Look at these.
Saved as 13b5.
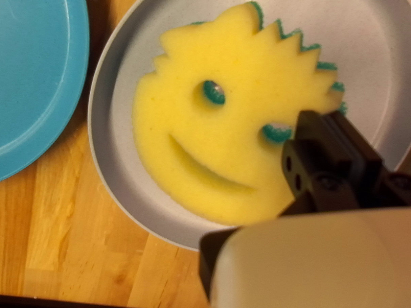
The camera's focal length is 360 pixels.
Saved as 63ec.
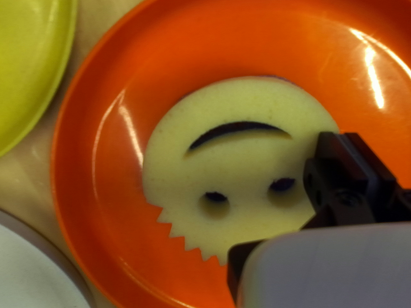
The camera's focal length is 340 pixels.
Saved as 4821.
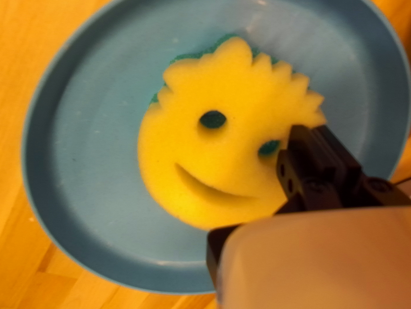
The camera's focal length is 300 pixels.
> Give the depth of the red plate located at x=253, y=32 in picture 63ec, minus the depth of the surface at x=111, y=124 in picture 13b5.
-84 mm
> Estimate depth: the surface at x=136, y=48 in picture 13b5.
242 mm
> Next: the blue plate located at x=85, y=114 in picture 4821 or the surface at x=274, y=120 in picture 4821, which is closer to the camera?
the surface at x=274, y=120 in picture 4821
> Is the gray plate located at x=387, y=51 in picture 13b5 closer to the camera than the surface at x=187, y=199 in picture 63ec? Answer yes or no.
no
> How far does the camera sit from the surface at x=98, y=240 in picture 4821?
230 mm
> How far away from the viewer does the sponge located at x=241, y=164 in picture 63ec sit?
164 mm
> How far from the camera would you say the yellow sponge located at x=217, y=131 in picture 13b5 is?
158 mm
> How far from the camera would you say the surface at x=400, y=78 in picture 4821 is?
192 mm
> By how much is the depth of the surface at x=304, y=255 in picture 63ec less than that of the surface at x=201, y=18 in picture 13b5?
167 mm
